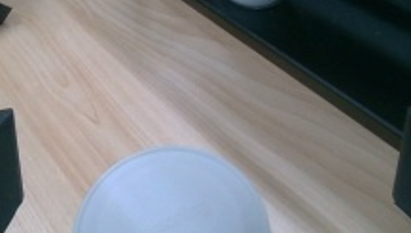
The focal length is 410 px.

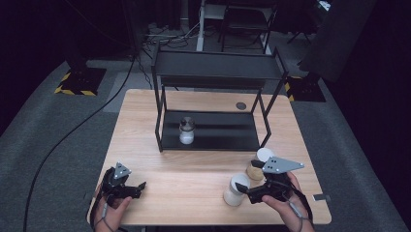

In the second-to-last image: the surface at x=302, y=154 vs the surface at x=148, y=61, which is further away the surface at x=148, y=61
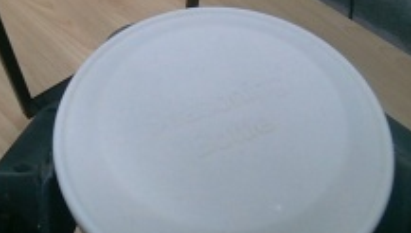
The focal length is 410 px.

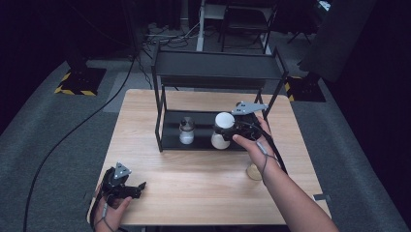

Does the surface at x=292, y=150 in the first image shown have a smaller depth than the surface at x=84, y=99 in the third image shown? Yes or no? no
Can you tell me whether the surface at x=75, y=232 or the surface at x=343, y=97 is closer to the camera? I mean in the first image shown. the surface at x=75, y=232
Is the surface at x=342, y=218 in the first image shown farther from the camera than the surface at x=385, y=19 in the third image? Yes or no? no
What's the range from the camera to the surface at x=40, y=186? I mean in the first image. 9.9 inches
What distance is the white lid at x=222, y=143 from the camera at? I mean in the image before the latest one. 2.8 inches
